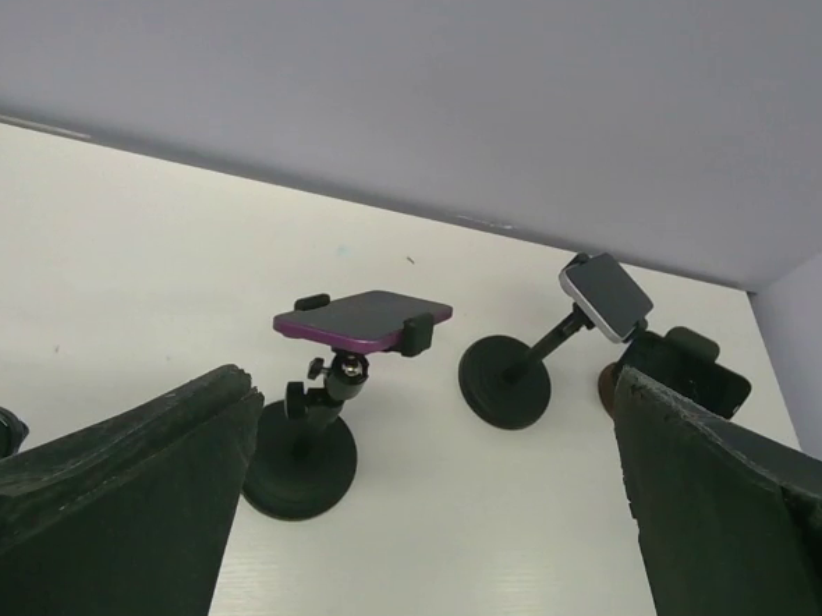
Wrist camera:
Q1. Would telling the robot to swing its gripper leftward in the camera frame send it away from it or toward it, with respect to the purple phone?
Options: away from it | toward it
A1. toward it

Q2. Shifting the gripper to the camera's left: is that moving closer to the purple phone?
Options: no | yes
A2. yes

